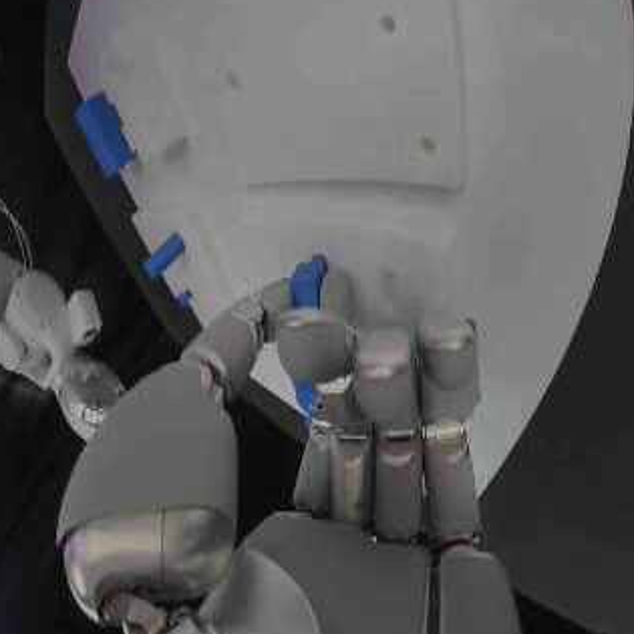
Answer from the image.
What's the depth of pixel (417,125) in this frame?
0.078 m from the camera.
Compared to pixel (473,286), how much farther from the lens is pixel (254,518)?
About 0.527 m.
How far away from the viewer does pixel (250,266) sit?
About 0.190 m.
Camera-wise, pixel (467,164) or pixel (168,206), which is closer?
Pixel (467,164), I think.
